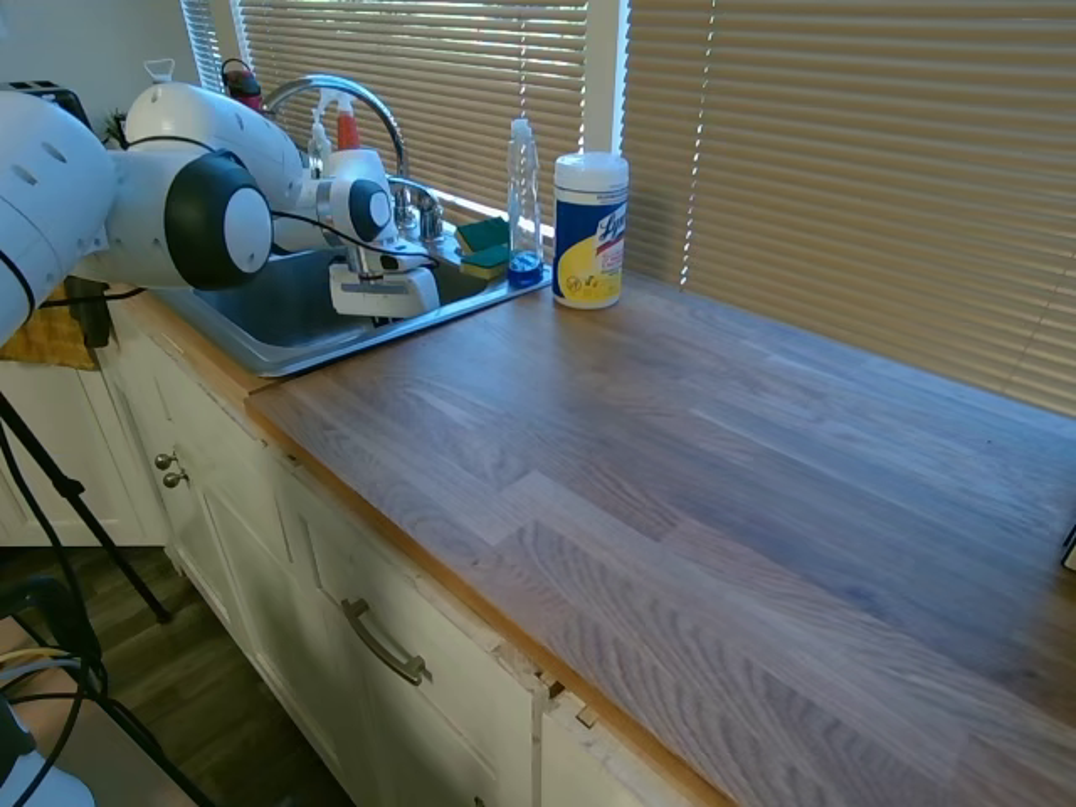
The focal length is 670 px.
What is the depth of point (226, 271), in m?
0.527
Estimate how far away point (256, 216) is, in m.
0.537
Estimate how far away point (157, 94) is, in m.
0.562
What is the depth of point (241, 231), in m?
0.523
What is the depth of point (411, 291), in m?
1.008
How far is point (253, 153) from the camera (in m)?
0.621
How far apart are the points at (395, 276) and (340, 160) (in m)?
0.175
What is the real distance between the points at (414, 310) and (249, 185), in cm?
48.5
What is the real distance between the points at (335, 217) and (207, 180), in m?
0.388
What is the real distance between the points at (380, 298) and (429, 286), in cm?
9.2
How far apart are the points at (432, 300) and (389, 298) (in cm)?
7.5
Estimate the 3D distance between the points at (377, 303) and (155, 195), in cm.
56.0
